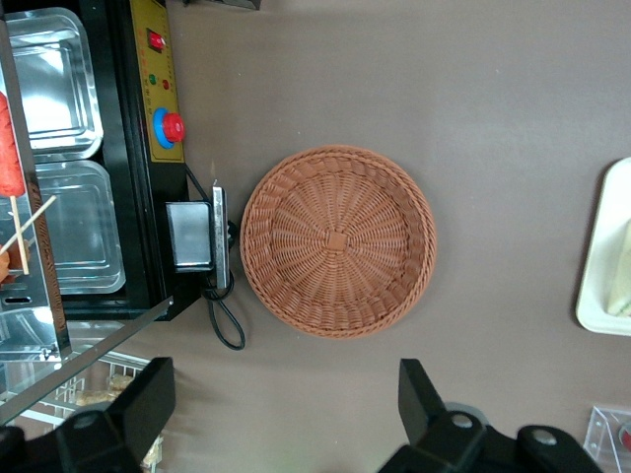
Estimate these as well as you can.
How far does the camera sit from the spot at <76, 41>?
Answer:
Close to 499 millimetres.
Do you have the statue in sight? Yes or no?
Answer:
no
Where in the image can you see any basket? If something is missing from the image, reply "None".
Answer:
<337, 241>
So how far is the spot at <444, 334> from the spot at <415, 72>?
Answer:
Roughly 413 millimetres.
